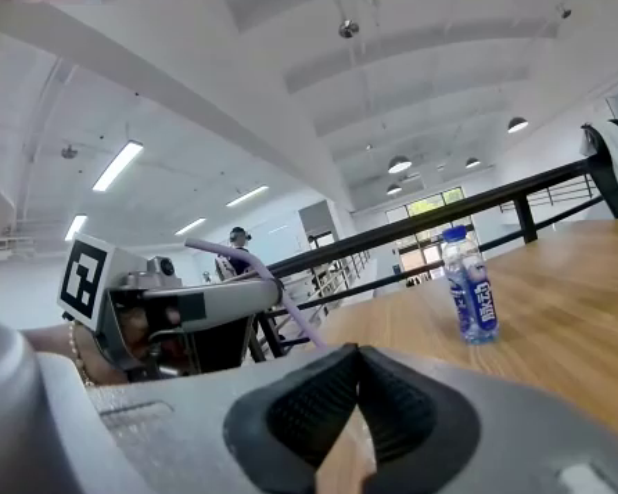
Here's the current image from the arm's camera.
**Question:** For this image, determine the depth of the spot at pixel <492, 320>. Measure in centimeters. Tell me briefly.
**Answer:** The depth of the spot at pixel <492, 320> is 25 centimeters.

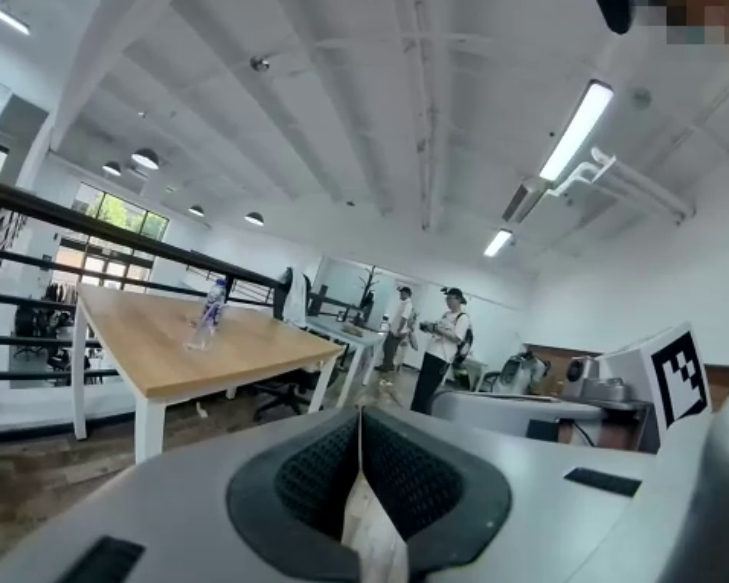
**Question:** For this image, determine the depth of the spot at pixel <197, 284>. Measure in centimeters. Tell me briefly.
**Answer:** The depth of the spot at pixel <197, 284> is 657 centimeters.

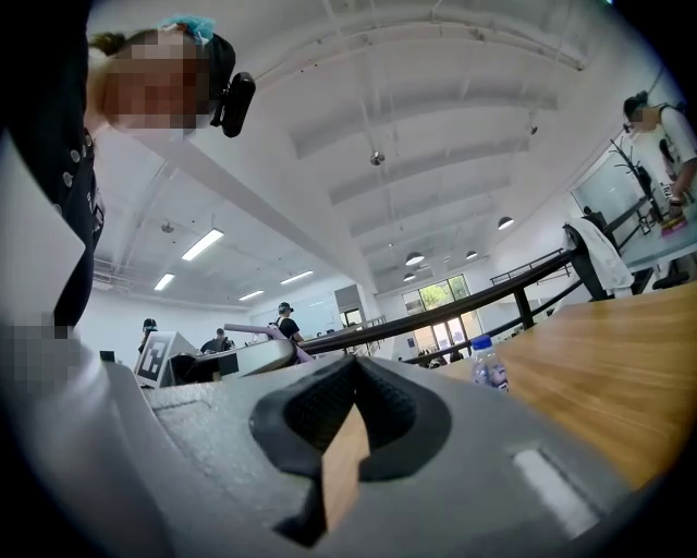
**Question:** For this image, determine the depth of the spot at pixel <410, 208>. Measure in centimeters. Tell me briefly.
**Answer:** The depth of the spot at pixel <410, 208> is 440 centimeters.

